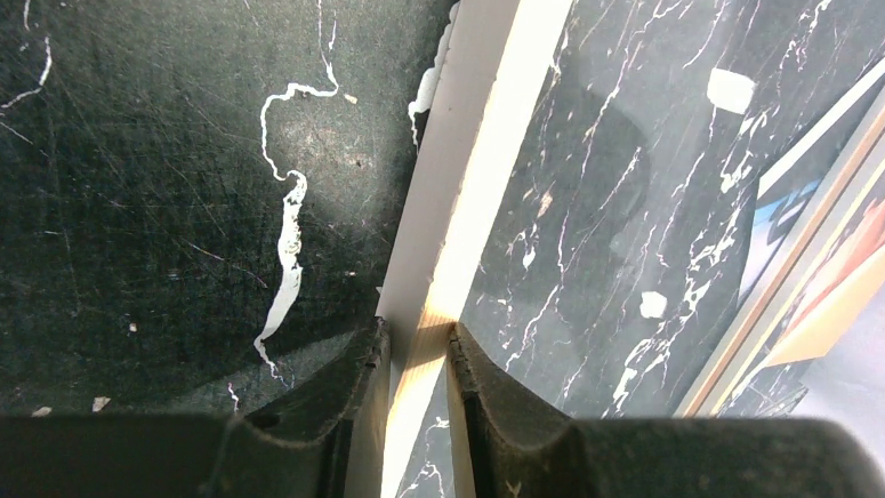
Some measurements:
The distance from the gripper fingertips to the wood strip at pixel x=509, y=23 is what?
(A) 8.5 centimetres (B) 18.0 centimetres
A

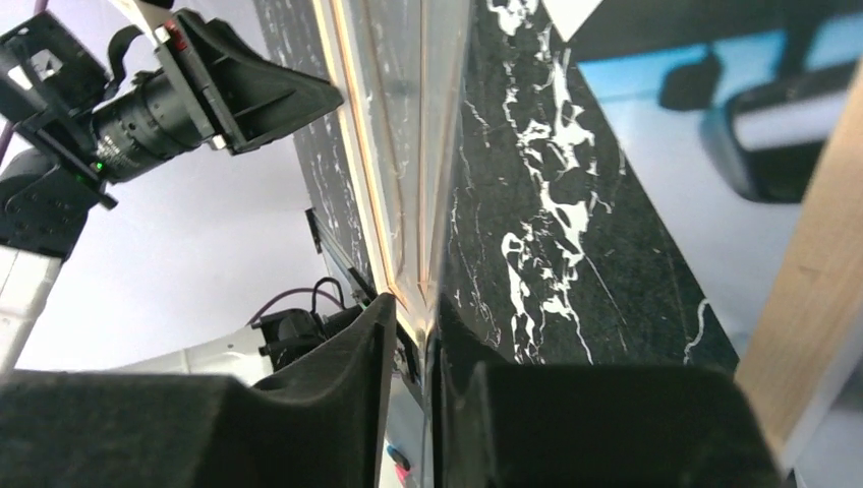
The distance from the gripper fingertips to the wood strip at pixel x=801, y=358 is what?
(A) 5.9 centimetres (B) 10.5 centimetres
B

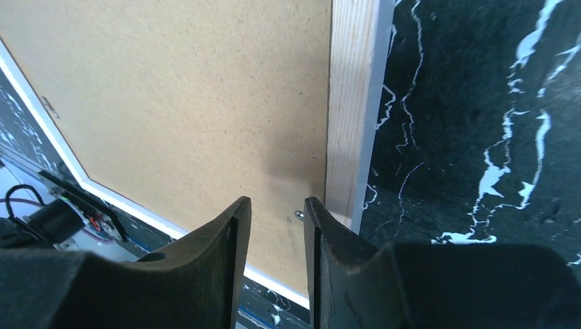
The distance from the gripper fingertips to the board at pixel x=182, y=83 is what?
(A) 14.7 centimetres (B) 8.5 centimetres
B

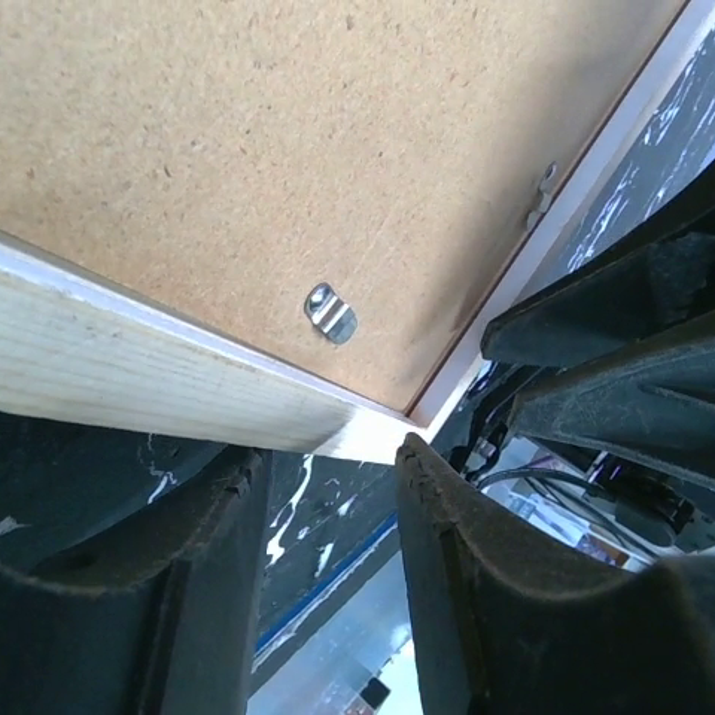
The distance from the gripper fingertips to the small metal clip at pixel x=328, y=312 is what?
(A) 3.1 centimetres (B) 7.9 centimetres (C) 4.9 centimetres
A

